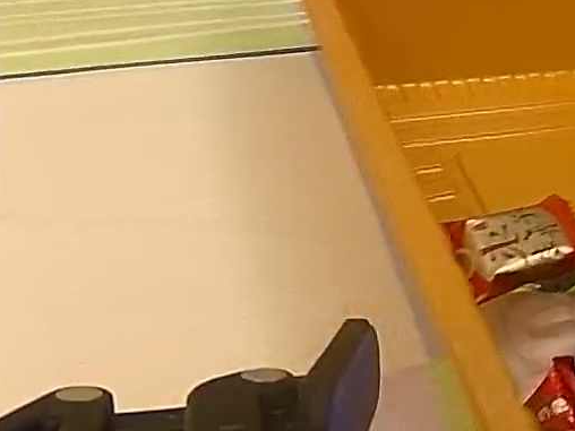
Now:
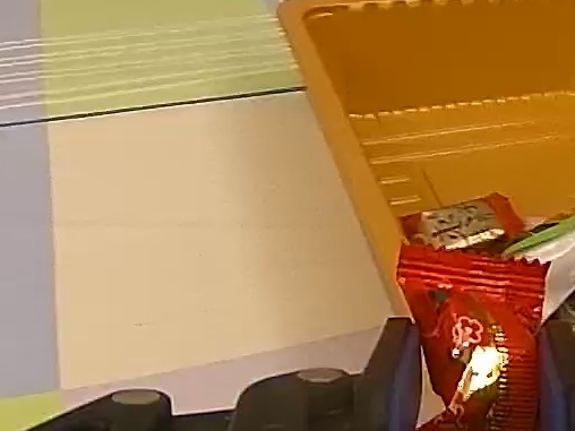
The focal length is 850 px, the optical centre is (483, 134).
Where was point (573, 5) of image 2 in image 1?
out of view
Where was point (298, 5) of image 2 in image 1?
out of view
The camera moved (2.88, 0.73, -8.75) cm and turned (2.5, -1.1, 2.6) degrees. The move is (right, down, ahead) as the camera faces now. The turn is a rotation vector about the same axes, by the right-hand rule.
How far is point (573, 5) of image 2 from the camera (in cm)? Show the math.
Same point in image 1: out of view, so can't triangulate
Depth: about 49.7 cm
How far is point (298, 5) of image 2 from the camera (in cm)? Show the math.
Same point in image 1: out of view, so can't triangulate
Depth: about 42.5 cm
